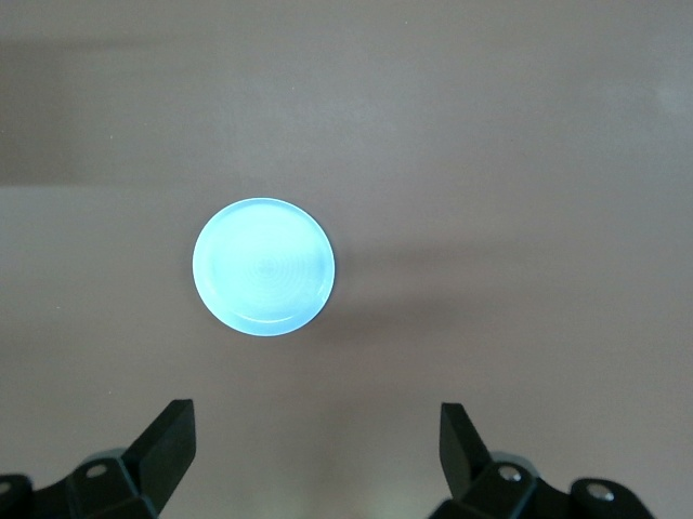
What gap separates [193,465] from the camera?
0.614m

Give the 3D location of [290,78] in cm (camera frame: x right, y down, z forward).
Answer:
(-7.3, -22.7, 51.8)

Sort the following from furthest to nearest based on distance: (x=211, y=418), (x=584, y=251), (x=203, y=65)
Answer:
(x=211, y=418), (x=584, y=251), (x=203, y=65)

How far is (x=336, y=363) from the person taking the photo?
58.8cm

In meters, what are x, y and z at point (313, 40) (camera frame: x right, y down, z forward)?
(-0.044, -0.271, 0.510)

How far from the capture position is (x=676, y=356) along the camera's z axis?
1.938 ft

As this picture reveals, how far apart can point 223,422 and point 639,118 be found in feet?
2.281

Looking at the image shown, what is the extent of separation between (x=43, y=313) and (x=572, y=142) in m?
0.742

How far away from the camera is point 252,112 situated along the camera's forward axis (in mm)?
525

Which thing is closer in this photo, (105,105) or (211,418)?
(105,105)

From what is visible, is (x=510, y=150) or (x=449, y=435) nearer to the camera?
(x=449, y=435)

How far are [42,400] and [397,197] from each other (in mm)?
577

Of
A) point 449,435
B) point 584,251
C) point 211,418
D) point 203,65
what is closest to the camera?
point 449,435

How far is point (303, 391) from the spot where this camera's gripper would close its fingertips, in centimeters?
45.3

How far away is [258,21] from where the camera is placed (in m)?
0.505

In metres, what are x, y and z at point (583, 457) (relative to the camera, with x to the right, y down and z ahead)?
(0.348, 0.294, 0.618)

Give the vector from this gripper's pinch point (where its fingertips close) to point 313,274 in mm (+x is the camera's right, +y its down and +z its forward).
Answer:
(-37, -42, 398)

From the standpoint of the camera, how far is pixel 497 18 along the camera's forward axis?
50.8cm

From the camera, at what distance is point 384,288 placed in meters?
0.569

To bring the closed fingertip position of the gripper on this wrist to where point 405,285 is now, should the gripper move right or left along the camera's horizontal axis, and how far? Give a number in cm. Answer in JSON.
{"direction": "right", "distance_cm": 8.7}

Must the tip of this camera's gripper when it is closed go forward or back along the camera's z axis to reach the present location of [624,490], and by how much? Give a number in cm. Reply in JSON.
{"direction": "back", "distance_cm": 6.7}

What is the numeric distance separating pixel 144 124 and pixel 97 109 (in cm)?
6.0

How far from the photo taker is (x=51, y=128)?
1.723ft

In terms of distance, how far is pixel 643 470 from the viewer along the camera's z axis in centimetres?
62.3

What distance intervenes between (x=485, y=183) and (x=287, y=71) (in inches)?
11.34

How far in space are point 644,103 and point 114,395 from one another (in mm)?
815
